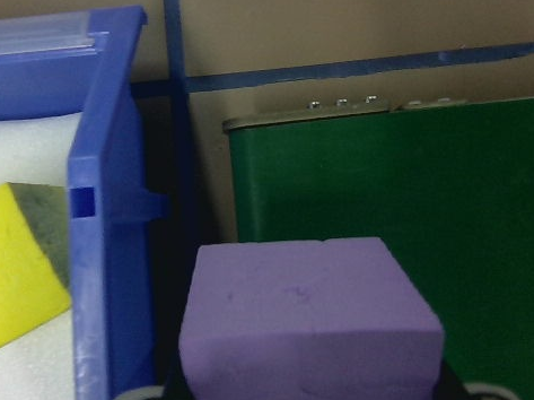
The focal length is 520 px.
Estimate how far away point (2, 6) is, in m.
0.33
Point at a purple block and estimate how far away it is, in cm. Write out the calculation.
Position in the image: (311, 339)
Edge pixels: (180, 338), (441, 338)
Size in the image = 441 - 180 = 261 px
Real size ≈ 6.1 cm
Distance = focal length × real size / size in the image = 520 × 6.1 / 261 = 12.2 cm
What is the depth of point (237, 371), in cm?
12.4
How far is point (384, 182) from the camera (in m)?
0.25
